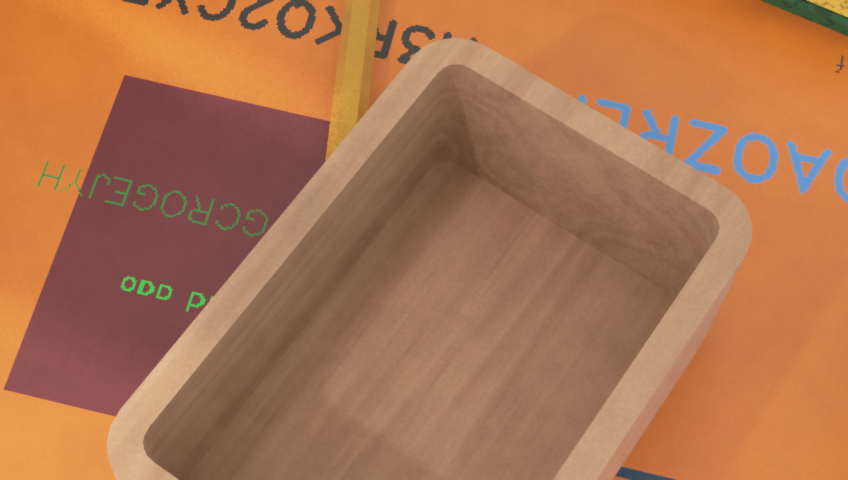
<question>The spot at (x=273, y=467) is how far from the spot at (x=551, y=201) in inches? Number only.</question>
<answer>3.4</answer>
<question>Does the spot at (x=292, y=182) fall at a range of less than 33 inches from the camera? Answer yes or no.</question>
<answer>Yes.</answer>
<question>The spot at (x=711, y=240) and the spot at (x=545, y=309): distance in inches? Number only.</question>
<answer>1.8</answer>
